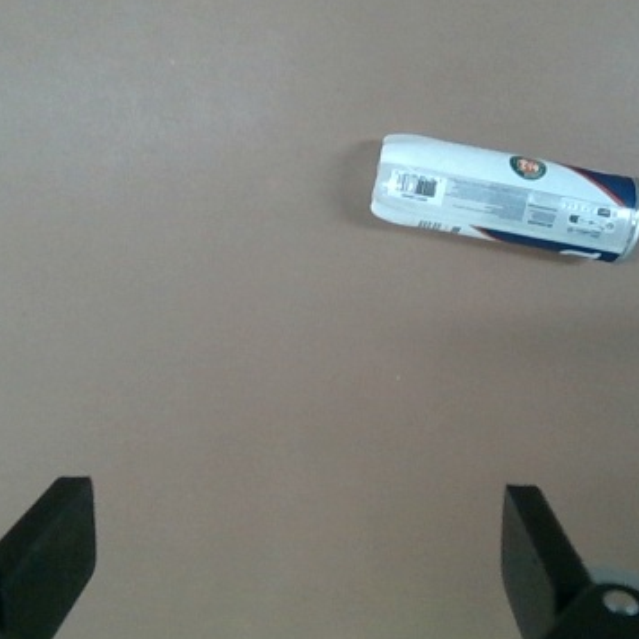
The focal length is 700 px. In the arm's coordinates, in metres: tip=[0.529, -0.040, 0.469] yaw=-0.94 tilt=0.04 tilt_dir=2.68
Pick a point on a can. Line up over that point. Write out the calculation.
Can: pixel (438, 185)
Spot straight below the gripper: (350, 274)
Gap right in the picture ≈ 0.074 m
Gap up in the picture ≈ 0.079 m
Picture right, in the arm's axes = (cos(yaw), sin(yaw)) = (cos(-0.94), sin(-0.94)) = (0.590, -0.808)
Picture up, in the arm's axes = (-sin(yaw), cos(yaw)) = (0.808, 0.590)
Move = gap right × picture right + gap up × picture up = 0.074 × (0.590, -0.808) + 0.079 × (0.808, 0.590) = (0.107, -0.013) m
New position = tip + move = (0.529, -0.040) + (0.107, -0.013) = (0.636, -0.053) m
Distance to move = √(0.107² + (-0.013)²) = 0.108 m
Already lined up (within 0.02 m)? 0.108 ≥ 0.02, so no
